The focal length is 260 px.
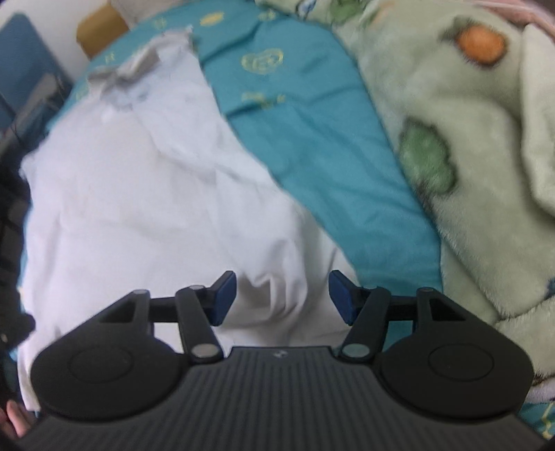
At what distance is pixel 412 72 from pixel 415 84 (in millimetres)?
14

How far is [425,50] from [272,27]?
0.41 metres

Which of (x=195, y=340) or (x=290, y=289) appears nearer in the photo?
(x=195, y=340)

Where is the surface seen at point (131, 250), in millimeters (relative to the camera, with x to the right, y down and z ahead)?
(-148, 34, 222)

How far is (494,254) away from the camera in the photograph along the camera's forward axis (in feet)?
0.43

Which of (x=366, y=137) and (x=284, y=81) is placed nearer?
(x=366, y=137)

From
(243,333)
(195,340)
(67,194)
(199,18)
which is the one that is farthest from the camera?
(199,18)

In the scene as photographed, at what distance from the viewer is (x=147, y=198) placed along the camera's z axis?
24.7 centimetres

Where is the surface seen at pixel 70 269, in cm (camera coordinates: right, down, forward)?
(-25.3, 6.4, 22.8)

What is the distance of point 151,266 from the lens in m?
0.21

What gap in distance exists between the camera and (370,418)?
0.04 m

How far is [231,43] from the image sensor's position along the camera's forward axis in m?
0.42

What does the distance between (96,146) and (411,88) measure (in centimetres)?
43.5

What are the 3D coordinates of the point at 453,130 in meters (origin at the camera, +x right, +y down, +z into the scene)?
(0.130, -0.065, 0.157)

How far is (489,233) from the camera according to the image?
0.442ft

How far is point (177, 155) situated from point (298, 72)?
0.22 meters

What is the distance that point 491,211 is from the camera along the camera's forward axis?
0.13 meters

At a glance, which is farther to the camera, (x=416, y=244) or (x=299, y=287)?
(x=416, y=244)

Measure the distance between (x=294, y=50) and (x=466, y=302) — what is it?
0.44m

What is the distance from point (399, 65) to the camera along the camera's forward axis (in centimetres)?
20.2

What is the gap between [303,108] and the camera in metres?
0.30

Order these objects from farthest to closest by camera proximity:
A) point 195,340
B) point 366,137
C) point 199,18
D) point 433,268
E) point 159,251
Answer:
point 199,18 > point 366,137 > point 159,251 > point 433,268 > point 195,340
